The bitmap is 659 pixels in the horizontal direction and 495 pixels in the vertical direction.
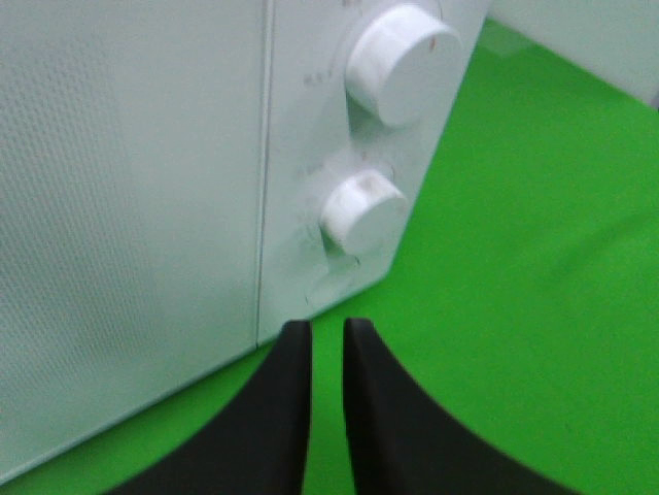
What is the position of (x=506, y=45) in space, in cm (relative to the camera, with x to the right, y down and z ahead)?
(21.0, -21.0, 60.2)

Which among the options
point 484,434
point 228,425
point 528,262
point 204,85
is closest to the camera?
point 228,425

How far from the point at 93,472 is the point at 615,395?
0.293 m

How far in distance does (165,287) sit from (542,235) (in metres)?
0.295

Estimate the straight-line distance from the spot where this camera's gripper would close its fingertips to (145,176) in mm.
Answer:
95

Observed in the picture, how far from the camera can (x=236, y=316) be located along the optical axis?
26.5 cm

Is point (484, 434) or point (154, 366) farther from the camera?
point (484, 434)

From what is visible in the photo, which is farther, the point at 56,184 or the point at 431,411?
the point at 56,184

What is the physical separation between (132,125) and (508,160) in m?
0.368

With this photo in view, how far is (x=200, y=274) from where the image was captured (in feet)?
0.738

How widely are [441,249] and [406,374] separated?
11.31 inches

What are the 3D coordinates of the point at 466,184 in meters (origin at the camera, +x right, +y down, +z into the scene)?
(0.116, -0.034, 0.423)

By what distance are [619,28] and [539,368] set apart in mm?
491

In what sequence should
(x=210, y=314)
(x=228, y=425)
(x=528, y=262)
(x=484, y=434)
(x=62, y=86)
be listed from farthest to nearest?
(x=528, y=262) → (x=484, y=434) → (x=210, y=314) → (x=62, y=86) → (x=228, y=425)

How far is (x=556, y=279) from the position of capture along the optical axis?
0.365 meters

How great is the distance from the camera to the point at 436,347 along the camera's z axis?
12.45 inches

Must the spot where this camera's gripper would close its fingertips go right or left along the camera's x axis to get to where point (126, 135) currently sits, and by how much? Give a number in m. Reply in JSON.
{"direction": "left", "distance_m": 0.063}

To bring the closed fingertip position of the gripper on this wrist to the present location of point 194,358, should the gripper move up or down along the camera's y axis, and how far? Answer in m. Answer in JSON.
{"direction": "down", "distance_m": 0.038}

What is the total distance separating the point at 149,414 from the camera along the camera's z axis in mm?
269

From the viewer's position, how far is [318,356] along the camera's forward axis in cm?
30.2

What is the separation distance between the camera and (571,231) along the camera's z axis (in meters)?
0.402

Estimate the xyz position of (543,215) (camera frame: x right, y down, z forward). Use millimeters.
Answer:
(173, -8, 411)

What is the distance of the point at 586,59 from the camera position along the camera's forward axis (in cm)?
65.1

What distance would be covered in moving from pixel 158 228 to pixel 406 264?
0.675ft

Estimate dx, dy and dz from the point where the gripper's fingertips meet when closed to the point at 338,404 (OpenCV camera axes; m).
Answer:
(0.006, 0.068, 0.164)

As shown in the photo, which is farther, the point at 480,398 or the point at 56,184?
the point at 480,398

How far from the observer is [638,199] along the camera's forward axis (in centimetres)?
44.0
